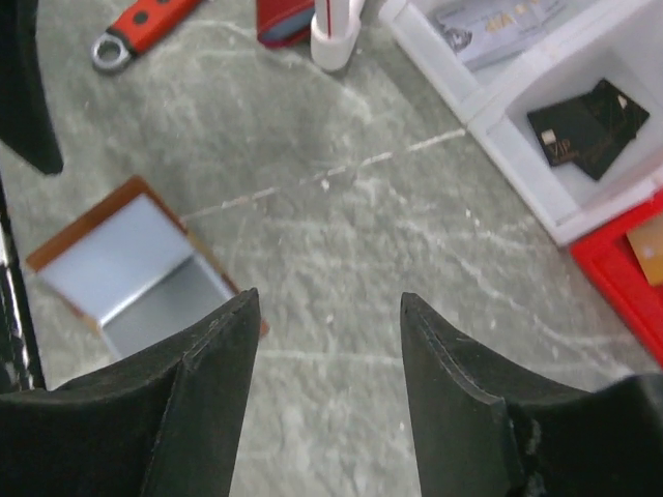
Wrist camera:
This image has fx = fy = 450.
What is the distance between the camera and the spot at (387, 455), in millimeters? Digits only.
341
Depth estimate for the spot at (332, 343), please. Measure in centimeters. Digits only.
35.6
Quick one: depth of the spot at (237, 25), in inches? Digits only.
15.9
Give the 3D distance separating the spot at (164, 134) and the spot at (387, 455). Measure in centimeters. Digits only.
31.9
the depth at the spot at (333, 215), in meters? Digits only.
0.374
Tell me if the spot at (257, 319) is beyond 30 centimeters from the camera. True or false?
False
